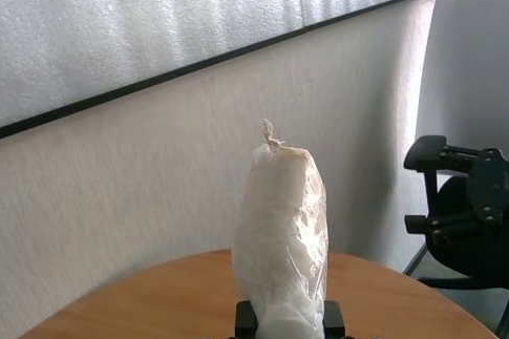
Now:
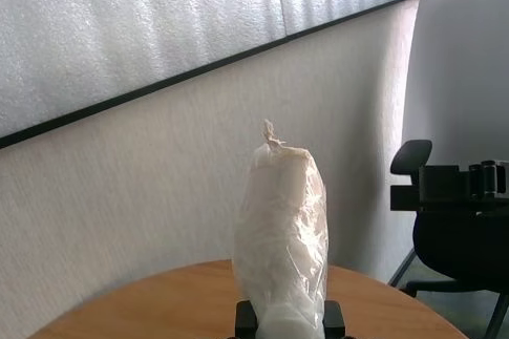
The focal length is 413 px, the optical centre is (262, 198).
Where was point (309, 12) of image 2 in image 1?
[326, 3]
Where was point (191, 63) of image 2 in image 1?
[210, 51]
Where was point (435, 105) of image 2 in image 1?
[450, 100]
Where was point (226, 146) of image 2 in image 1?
[241, 136]
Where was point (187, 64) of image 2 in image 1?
[206, 52]
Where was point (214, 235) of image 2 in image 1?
[228, 224]
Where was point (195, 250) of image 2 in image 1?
[209, 238]
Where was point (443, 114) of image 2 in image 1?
[458, 110]
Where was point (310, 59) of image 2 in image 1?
[326, 51]
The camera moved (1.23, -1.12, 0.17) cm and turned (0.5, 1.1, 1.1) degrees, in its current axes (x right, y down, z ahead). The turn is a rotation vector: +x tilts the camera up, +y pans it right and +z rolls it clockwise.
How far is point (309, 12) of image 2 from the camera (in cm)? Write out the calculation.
Same point in image 1: (326, 3)
Lens distortion: small
With the camera's turn undone = (326, 3) rotated by (-0.5, -1.1, -1.1) degrees = (314, 7)
Parallax in x = 314 - 309 = 5 px, too small to triangulate
Depth by eye ~ 83.1 cm
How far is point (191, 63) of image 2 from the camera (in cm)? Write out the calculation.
Same point in image 1: (210, 51)
Lens distortion: small
With the camera's turn undone = (210, 51) rotated by (-0.5, -1.1, -1.1) degrees = (199, 56)
Parallax in x = 199 - 191 = 8 px, too small to triangulate
Depth by eye ~ 62.6 cm
